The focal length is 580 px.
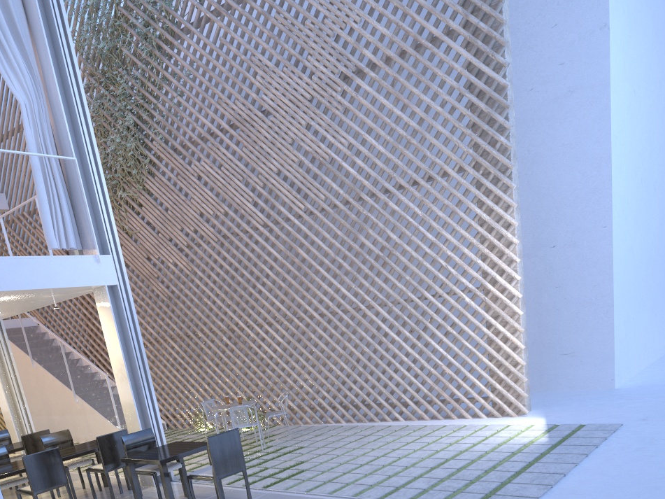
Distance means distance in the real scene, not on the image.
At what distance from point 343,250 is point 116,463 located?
2.39 m

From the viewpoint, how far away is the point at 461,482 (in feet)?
8.46

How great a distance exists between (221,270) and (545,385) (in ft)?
9.85

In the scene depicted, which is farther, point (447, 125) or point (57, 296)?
point (447, 125)

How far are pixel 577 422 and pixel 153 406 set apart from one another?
106 inches

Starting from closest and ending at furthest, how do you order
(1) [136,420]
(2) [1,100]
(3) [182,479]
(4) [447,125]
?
(3) [182,479], (1) [136,420], (4) [447,125], (2) [1,100]

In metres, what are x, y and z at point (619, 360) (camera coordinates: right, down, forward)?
(2.30, 0.83, 4.65)

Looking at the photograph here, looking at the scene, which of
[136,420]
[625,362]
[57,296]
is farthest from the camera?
[625,362]

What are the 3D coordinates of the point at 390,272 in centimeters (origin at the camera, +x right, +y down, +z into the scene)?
(44, 17, 460)

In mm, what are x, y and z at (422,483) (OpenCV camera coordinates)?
(446, 1084, 2657)

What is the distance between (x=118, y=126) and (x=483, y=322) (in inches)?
151

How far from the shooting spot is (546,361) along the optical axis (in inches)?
192

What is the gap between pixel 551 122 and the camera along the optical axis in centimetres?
500

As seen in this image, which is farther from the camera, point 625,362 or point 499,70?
point 625,362

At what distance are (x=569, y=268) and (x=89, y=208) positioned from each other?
3475mm

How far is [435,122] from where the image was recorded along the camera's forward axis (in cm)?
440

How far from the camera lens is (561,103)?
496 cm

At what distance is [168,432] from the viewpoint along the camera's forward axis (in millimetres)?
5609

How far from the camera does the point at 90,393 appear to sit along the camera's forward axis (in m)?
5.95

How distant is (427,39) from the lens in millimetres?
4515

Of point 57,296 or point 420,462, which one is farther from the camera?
point 57,296

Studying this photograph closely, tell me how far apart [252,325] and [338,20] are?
2242 millimetres

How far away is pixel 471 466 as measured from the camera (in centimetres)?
283
